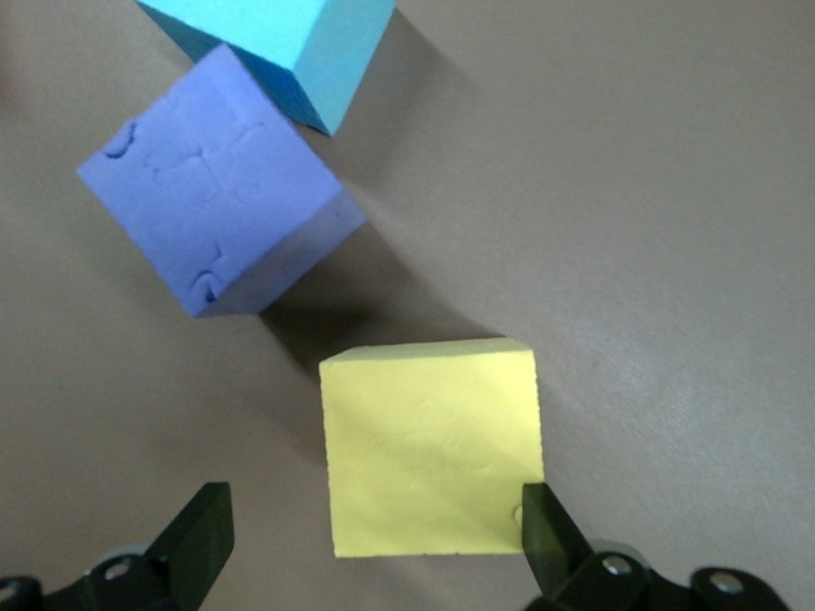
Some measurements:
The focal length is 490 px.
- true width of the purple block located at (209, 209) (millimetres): 60
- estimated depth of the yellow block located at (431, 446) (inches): 5.6
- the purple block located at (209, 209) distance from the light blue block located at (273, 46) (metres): 0.053
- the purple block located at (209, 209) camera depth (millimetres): 148
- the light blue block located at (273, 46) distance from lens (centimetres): 14.8
